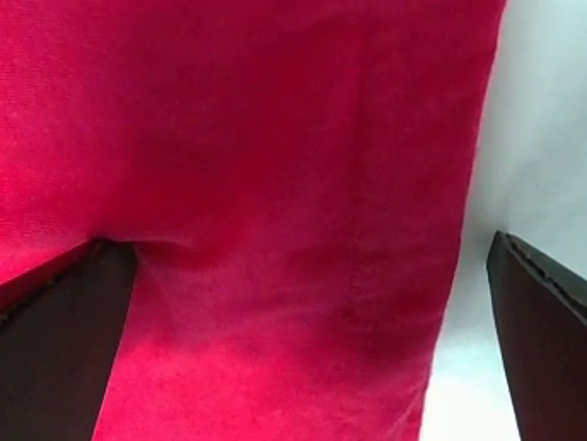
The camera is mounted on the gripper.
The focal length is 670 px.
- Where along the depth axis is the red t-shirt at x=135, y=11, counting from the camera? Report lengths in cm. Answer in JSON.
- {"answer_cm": 11.4}
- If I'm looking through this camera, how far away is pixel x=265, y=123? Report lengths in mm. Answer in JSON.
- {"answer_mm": 126}
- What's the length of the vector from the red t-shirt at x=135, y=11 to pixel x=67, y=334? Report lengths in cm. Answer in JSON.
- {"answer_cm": 5.6}
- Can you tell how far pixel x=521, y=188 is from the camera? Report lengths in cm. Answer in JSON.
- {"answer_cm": 13.5}
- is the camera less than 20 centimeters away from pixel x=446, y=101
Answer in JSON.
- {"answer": true}
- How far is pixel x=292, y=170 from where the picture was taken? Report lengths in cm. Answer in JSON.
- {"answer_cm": 13.0}
